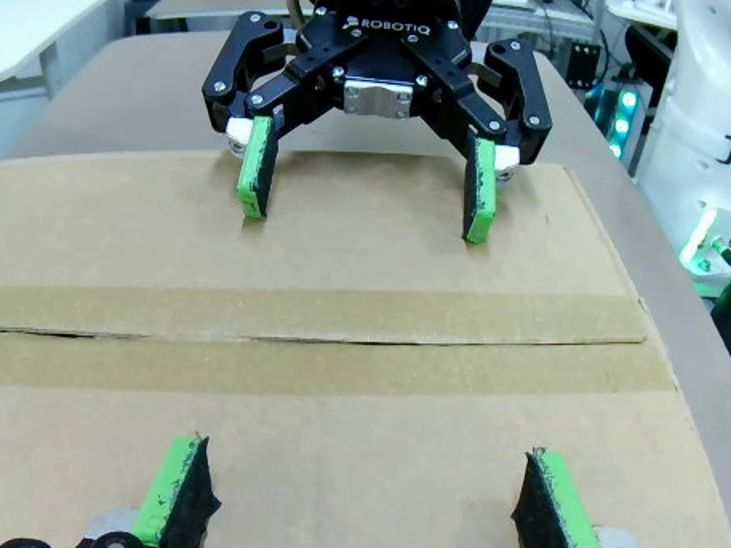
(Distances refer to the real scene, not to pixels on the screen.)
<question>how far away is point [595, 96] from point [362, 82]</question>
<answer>Around 188.0 centimetres.</answer>
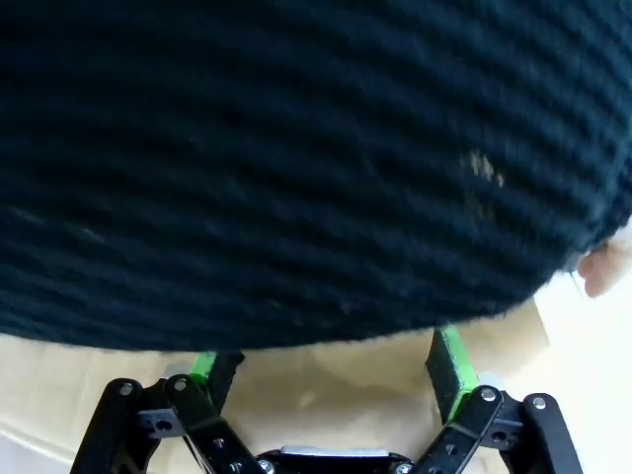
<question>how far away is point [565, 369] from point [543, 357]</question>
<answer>Around 2.5 centimetres.</answer>
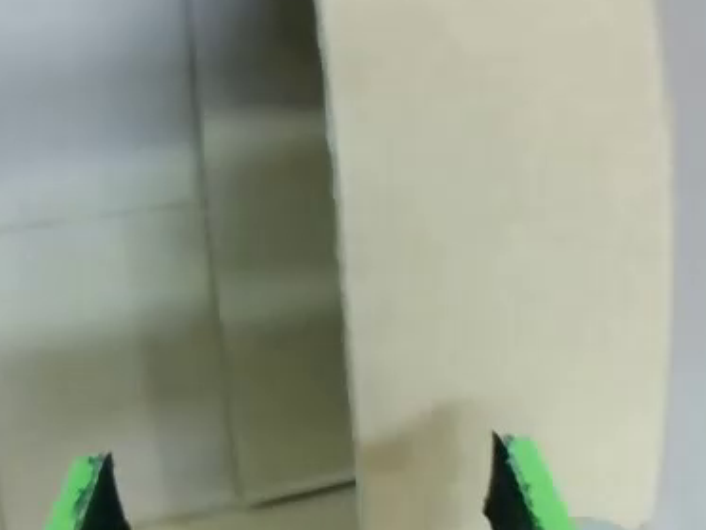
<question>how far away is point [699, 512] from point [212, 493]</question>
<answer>Around 32.8 centimetres.</answer>
